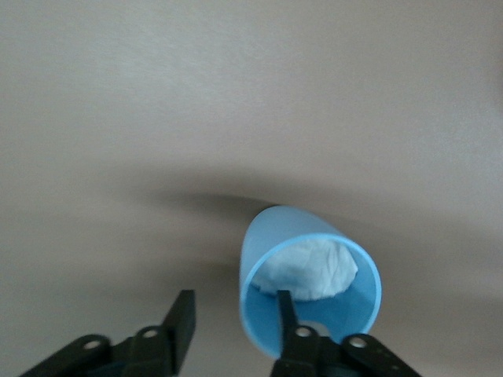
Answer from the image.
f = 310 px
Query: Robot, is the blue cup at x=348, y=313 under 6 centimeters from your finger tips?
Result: No.
